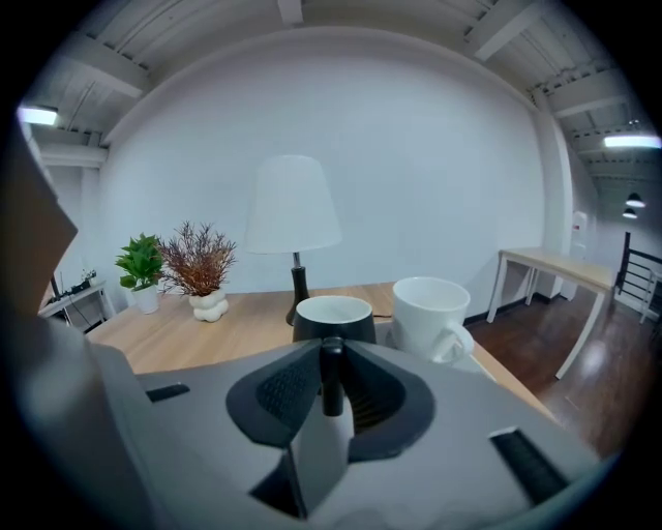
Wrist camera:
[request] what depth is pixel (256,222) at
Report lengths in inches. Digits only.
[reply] 10.0
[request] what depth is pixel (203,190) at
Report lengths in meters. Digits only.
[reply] 0.926
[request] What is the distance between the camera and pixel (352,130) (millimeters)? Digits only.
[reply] 798
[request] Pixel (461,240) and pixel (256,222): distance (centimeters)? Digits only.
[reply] 125.2
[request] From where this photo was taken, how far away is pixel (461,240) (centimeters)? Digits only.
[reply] 92.2
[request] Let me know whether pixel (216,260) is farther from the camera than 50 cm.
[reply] No
